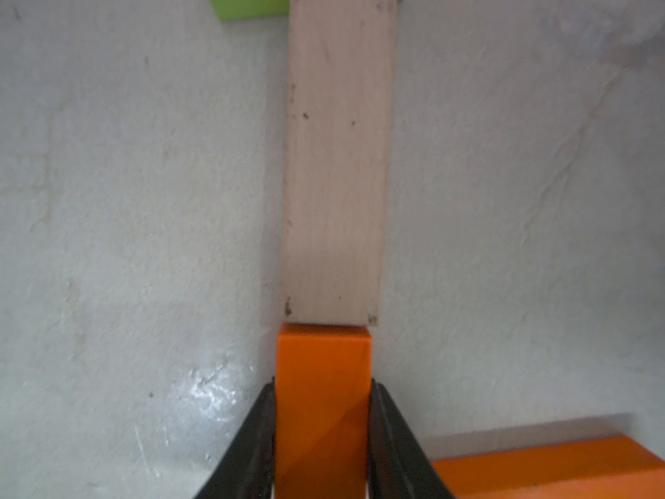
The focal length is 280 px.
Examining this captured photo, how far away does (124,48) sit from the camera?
8.8 centimetres

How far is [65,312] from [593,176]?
18.6 centimetres

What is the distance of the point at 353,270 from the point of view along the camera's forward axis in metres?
0.083

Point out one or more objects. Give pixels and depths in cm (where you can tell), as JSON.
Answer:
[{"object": "tan wooden block", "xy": [337, 173], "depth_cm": 8.1}, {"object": "short lime-green block", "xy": [249, 9]}]

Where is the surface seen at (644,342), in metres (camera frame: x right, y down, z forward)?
(0.111, 0.031, 0.104)

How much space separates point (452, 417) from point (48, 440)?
0.144 meters

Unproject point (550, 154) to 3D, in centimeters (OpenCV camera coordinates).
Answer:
(7.4, -3.0, 9.7)

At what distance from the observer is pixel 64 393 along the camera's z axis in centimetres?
9.5

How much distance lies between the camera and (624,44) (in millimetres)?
96

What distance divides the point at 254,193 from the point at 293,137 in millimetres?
24

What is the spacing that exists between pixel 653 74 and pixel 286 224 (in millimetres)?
131

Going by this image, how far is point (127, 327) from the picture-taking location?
0.094 meters

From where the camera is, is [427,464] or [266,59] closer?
[427,464]

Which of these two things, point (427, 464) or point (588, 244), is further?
point (588, 244)

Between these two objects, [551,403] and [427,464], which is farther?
[551,403]

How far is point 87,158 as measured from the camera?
3.53 inches

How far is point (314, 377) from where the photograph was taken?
0.267 feet

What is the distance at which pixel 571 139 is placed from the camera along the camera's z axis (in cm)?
9.7
